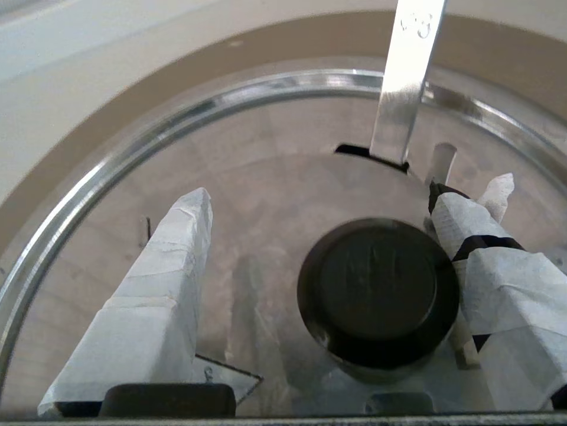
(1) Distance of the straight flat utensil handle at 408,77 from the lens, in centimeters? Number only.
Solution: 13
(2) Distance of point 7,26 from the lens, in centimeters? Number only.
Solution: 23
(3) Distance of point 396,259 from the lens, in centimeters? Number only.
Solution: 11
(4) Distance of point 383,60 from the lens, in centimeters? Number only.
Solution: 18
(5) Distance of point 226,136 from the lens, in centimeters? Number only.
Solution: 18
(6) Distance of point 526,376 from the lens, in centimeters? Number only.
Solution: 7
